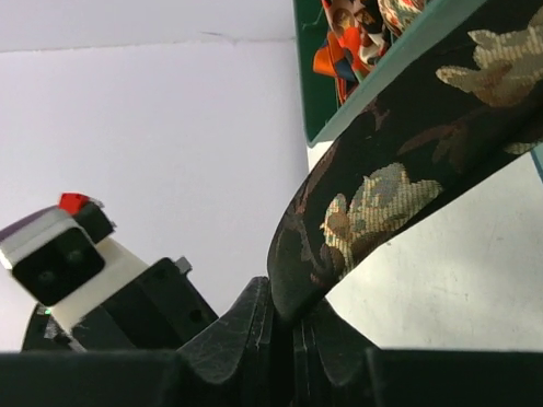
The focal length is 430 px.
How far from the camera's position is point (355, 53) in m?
0.277

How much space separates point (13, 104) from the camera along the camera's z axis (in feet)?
2.684

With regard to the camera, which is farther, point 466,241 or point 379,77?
point 466,241

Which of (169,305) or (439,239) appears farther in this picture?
(439,239)

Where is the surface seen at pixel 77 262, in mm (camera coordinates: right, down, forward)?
(-109, 33, 244)

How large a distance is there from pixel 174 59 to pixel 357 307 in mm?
589

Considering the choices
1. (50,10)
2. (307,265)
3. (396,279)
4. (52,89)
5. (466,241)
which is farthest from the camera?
(52,89)

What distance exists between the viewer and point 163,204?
2.757 feet

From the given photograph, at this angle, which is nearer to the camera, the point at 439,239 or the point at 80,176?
the point at 439,239

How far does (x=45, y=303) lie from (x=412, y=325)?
30.1 cm

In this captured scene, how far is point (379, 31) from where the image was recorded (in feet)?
0.811

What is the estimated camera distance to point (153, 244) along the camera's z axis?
0.836m

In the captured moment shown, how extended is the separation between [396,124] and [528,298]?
0.198 meters

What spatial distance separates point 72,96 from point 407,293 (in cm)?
72.4

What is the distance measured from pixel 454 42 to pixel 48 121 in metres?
0.882

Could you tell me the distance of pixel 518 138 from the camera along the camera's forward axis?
7.3 cm

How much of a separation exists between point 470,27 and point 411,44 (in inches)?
4.45

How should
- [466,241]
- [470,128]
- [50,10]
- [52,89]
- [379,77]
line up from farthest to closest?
[52,89]
[50,10]
[466,241]
[379,77]
[470,128]

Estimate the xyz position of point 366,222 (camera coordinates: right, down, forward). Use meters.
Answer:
(0.019, 0.004, 0.087)

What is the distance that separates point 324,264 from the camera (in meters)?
0.094

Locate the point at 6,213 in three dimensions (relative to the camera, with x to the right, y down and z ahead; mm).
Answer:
(-493, 19, 812)

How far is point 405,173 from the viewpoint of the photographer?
0.081m

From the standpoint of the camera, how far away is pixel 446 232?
31.7 cm
